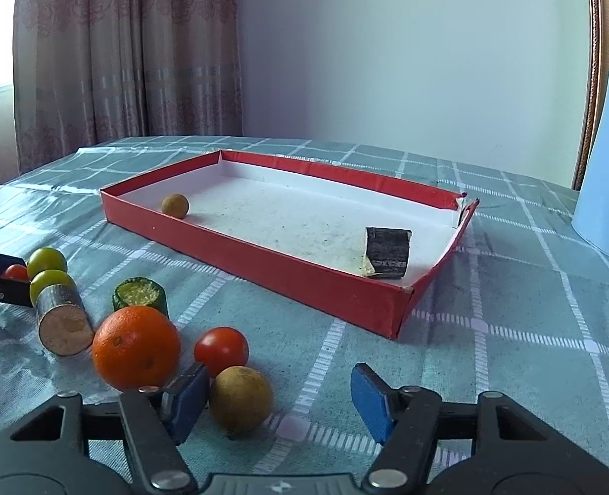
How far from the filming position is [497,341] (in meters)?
0.205

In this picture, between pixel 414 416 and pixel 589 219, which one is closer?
pixel 414 416

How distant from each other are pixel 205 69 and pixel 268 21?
0.302 meters

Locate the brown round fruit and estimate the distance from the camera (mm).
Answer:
(241, 399), 139 mm

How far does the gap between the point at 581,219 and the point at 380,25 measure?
0.924 m

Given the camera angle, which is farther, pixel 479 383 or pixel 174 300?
pixel 174 300

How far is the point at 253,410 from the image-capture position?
0.140 m

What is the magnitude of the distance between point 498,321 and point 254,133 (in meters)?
1.363

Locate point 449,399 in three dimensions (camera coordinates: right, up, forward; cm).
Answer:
(7.5, -7.5, 16.6)

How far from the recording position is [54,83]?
2.741 feet

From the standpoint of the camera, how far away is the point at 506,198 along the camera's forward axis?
45.8 centimetres

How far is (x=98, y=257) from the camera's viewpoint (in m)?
0.288

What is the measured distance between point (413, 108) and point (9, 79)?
1.213m

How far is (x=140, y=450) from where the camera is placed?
0.059m

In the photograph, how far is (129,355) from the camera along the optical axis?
146 millimetres

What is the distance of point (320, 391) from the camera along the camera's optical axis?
173mm

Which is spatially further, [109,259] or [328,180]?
[328,180]

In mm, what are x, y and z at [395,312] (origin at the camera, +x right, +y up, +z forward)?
(50, -35, 198)
